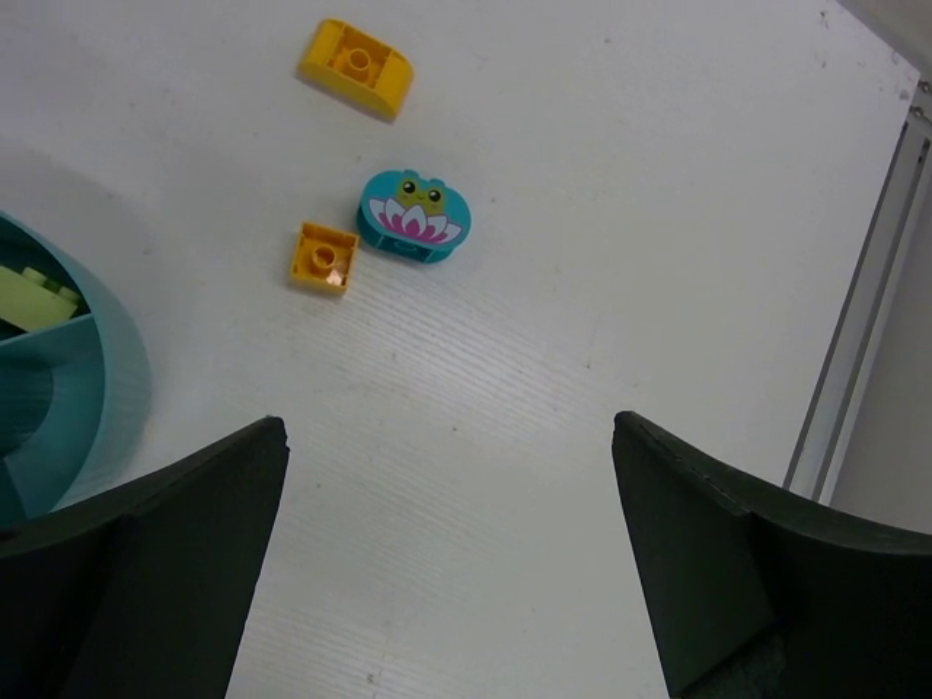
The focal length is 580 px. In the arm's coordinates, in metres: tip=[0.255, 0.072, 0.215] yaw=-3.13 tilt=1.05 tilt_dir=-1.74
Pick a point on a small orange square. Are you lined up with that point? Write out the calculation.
Small orange square: at (325, 251)
Where the gripper would land if lowered vertically: (364, 435)
Gap right in the picture ≈ -0.026 m
Gap up in the picture ≈ 0.101 m
Picture right, in the arm's axes = (cos(yaw), sin(yaw)) = (cos(-3.13), sin(-3.13)) = (-1.000, -0.012)
Picture up, in the arm's axes = (-sin(yaw), cos(yaw)) = (0.012, -1.000)
Move = gap right × picture right + gap up × picture up = -0.026 × (-1.000, -0.012) + 0.101 × (0.012, -1.000) = (0.027, -0.101) m
Goal = tip + move = (0.255, 0.072) + (0.027, -0.101) = (0.282, -0.029) m
Distance to move = √(0.027² + (-0.101)²) = 0.105 m
Lined up (within 0.02 m)? 0.105 ≥ 0.02, so no
